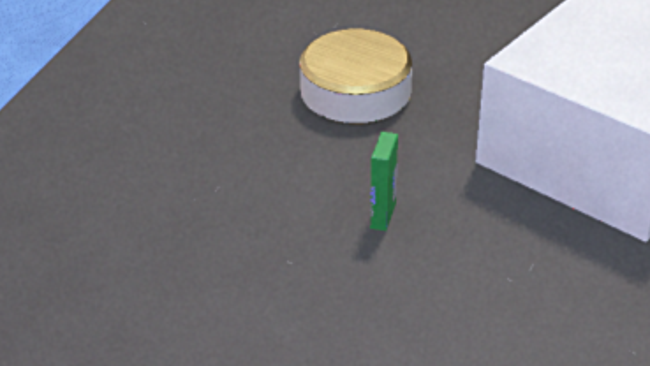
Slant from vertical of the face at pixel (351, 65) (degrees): 90
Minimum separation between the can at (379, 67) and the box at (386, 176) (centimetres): 8.8
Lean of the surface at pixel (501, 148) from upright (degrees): 0
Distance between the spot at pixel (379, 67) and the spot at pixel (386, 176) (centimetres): 14.6
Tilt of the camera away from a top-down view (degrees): 51
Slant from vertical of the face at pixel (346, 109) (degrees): 0
